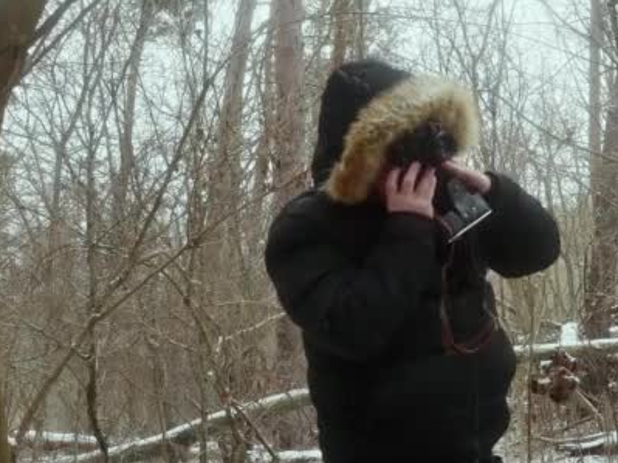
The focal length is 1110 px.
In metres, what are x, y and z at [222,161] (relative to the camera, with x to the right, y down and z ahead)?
(-0.47, -0.38, 6.09)

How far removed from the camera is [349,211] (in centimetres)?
220

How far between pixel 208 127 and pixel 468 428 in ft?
13.9

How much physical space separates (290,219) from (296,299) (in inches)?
7.1

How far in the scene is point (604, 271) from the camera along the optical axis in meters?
9.55

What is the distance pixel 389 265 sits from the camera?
203 centimetres

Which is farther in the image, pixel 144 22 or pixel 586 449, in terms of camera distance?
pixel 586 449

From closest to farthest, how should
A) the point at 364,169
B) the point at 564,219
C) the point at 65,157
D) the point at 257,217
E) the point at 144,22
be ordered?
the point at 364,169
the point at 144,22
the point at 65,157
the point at 257,217
the point at 564,219

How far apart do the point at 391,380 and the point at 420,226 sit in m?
0.29

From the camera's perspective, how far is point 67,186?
715cm

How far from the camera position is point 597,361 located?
8183 millimetres

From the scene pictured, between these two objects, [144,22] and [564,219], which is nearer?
[144,22]

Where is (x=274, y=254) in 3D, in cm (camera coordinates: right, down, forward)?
(-7, 5, 216)

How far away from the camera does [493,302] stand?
2341 mm

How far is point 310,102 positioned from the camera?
8.08 metres

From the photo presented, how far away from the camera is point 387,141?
2135mm

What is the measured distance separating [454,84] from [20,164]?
615 cm

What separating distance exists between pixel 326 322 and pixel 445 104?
53 cm

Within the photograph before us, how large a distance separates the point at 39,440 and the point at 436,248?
5.75m

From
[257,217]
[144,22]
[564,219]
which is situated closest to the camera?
[144,22]

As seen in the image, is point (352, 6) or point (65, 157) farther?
point (352, 6)

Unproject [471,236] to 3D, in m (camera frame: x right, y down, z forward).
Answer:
(0.33, 0.01, 2.22)

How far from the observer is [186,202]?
238 inches
